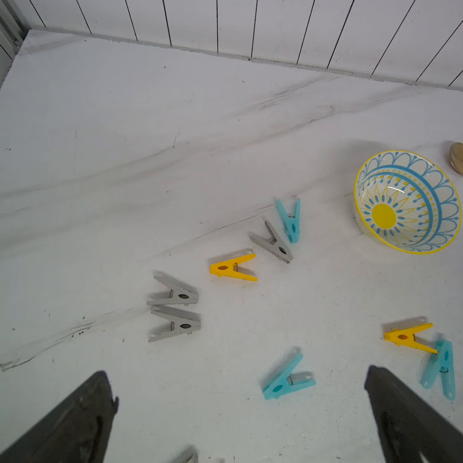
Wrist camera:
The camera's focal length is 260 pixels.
If a divider is placed between the yellow plastic clothespin @ (402, 336) and the teal clothespin @ (291, 220), on which side of it in the image does the teal clothespin @ (291, 220) end up, right or left?
A. left B. right
Answer: A
From the camera's view, the space between the spoon @ (461, 156) and the teal clothespin @ (291, 220) lies on which side of the teal clothespin @ (291, 220), left or right?
A. left B. right
Answer: B
In a left-right flipped copy of this image, is the teal-blue plastic clothespin @ (440, 364) to the right or left of the gripper?
A. right B. left
Answer: B
For someone being photographed and looking back at this camera, is the yellow plastic clothespin @ (402, 336) on their right or left?
A. right B. left
Answer: B
Swinging the camera to the left, is the teal-blue plastic clothespin @ (440, 364) lost from view later or earlier than the middle of the current shot?
A. later B. earlier
Answer: B
